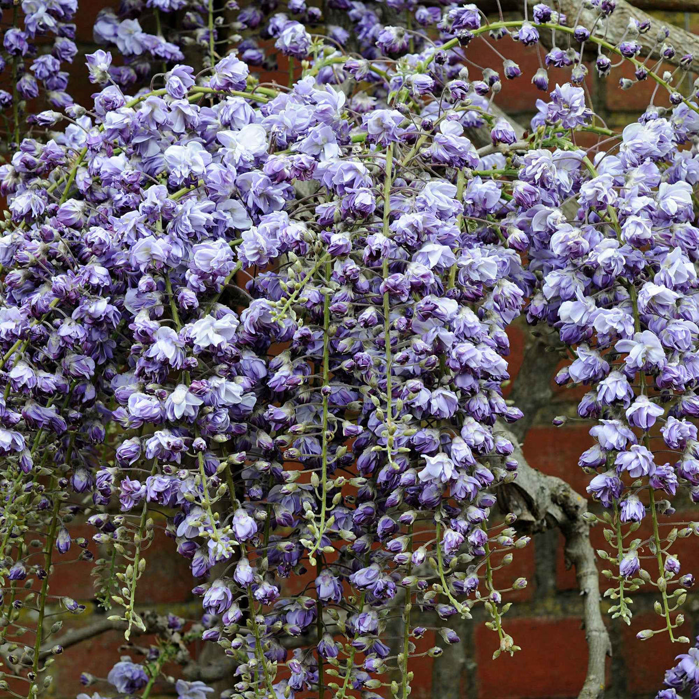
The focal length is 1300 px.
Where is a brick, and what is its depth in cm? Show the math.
Position in the image: (648, 653)
Opposite edges: (639, 692), (656, 614)
Apparent size = sqrt((656 - 639)^2 + (692 - 614)^2) = 80 px
Actual size: about 7.0 cm
Distance from the camera = focal length * actual size / apparent size = 1300 * 7.0 / 80 = 113.8 cm
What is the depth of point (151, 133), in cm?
77.8
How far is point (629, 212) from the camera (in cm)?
75.4
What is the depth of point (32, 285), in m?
0.77
